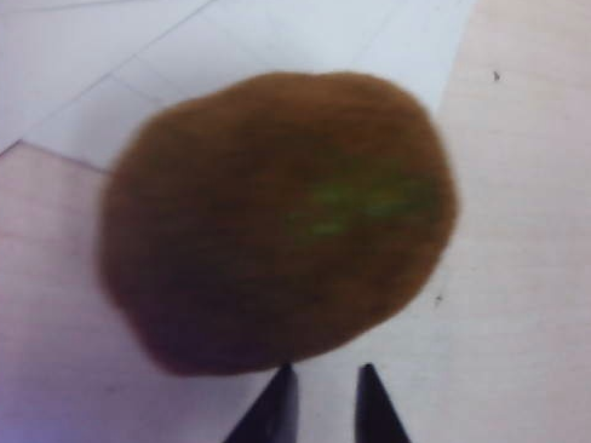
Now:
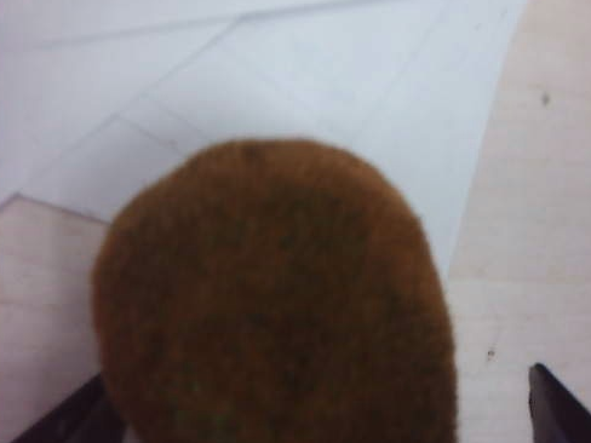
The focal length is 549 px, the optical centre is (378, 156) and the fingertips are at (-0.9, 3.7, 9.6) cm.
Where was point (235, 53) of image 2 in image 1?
[216, 23]
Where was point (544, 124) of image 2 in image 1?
[494, 98]
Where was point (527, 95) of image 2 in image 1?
[479, 72]
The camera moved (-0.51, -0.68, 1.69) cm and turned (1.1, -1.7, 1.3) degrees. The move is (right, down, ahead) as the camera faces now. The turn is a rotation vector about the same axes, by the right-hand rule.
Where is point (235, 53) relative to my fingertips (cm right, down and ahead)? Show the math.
In image 1: (216, 23)
Lens distortion: small
Without the rotation = (216, 23) rotated by (-1.1, 1.7, -1.3) degrees = (231, 39)
Disparity in y = 39 - 53 = -14 px
Pixels from centre = 39 - 156 = -117 px
Depth = (focal length * move down - pixels from centre * move ahead) / disparity = (549 * (-0.68) - (-117) * 1.69) / (-14) = (-373.32 - (-197.73)) / (-14) = -175.59 / (-14) = 12.5 cm
Right of the camera = (x - centre x) * depth / focal length = (235 - 378) * 12.5 / 549 = -3.3 cm
Down from the camera = (y - centre y) * depth / focal length = (53 - 156) * 12.5 / 549 = -2.3 cm
From the fingertips = (right, down, depth) - fingertips = (-3.3, -2.3, 12.5) - (-0.9, 3.7, 9.6) = (-2.4, -6.0, 2.9) cm
Between the fingers? no
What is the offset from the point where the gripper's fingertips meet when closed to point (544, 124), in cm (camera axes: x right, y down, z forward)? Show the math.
In image 1: (494, 98)
Lens distortion: small
Without the rotation = (494, 98) rotated by (-1.1, 1.7, -1.3) degrees = (510, 105)
Disparity in x = 510 - 544 = -34 px
Pixels from centre = 510 - 378 = 132 px
Depth = (focal length * move right - pixels from centre * move ahead) / disparity = (549 * (-0.51) - 132 * 1.69) / (-34) = (-279.99 - 223.08) / (-34) = -503.07 / (-34) = 14.8 cm
Right of the camera = (x - centre x) * depth / focal length = (544 - 378) * 14.8 / 549 = 4.5 cm
Down from the camera = (y - centre y) * depth / focal length = (124 - 156) * 14.8 / 549 = -0.9 cm
From the fingertips = (right, down, depth) - fingertips = (4.5, -0.9, 14.8) - (-0.9, 3.7, 9.6) = (5.4, -4.6, 5.2) cm
Between the fingers? no
